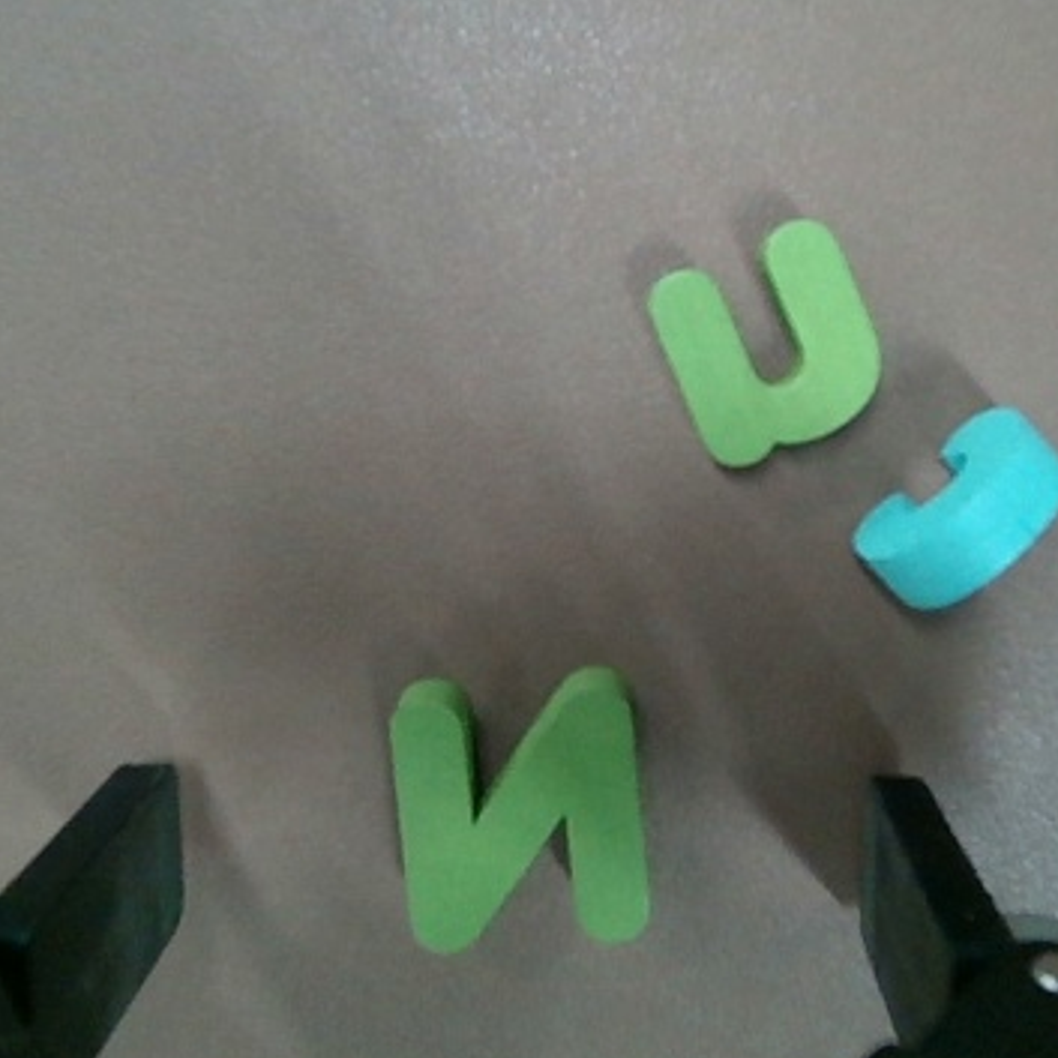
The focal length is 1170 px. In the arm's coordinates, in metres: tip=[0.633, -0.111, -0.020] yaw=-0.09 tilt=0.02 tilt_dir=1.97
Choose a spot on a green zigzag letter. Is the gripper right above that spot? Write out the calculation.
Green zigzag letter: at (472, 849)
Where the gripper would land: (524, 829)
Offset right in the image ~ -0.005 m
Offset up in the image ~ 0.008 m
Image right, in the arm's axes = (cos(yaw), sin(yaw)) = (cos(-0.09), sin(-0.09)) = (0.996, -0.090)
Image up, in the arm's axes = (-sin(yaw), cos(yaw)) = (0.090, 0.996)
Move = offset right * image right + offset up * image up = -0.005 * (0.996, -0.090) + 0.008 * (0.090, 0.996) = (-0.004, 0.008) m
Target = tip + move = (0.633, -0.111) + (-0.004, 0.008) = (0.629, -0.103) m
Distance to move = sqrt((-0.004)**2 + 0.008**2) = 0.009 m
Lined up (within 0.02 m)? 0.009 < 0.02, so yes
